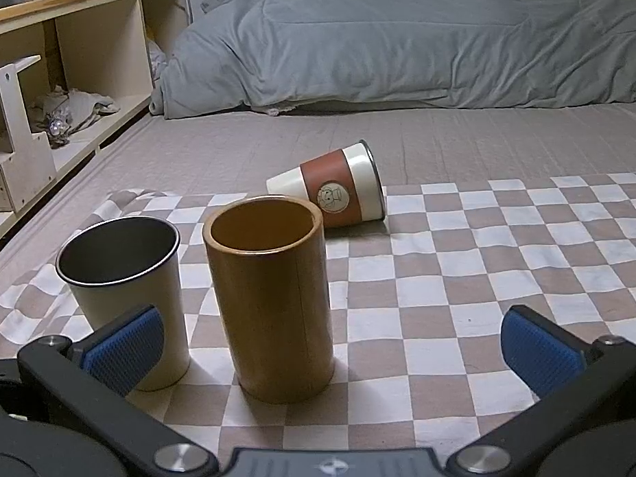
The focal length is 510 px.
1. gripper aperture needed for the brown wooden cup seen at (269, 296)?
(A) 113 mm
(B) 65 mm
(B) 65 mm
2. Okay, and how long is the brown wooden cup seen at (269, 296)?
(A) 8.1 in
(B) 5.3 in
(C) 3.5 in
(B) 5.3 in
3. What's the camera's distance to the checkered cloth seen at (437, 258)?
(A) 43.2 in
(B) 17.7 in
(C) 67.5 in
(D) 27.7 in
(B) 17.7 in
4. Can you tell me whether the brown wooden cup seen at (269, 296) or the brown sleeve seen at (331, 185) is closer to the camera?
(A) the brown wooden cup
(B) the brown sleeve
(A) the brown wooden cup
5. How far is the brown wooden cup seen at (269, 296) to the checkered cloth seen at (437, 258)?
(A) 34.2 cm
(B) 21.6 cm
(B) 21.6 cm
